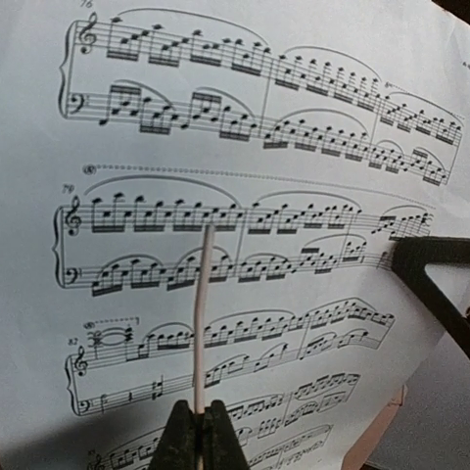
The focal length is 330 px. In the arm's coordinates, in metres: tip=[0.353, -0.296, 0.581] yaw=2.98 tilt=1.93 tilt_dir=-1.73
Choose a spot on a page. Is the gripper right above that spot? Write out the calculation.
Page: pixel (265, 187)
Spot straight below the gripper: (198, 416)
Error right in the image ≈ 0.021 m
Error up in the image ≈ 0.006 m
Image right, in the arm's axes = (cos(yaw), sin(yaw)) = (cos(2.98), sin(2.98)) = (-0.987, 0.161)
Image up, in the arm's axes = (-sin(yaw), cos(yaw)) = (-0.161, -0.987)
Move = error right × image right + error up × image up = 0.021 × (-0.987, 0.161) + 0.006 × (-0.161, -0.987) = (-0.022, -0.003) m
Goal = tip + move = (0.353, -0.296) + (-0.022, -0.003) = (0.331, -0.299) m
Length of the move = √((-0.022)² + (-0.003)²) = 0.022 m
Lined up (within 0.02 m)? 0.022 ≥ 0.02, so no
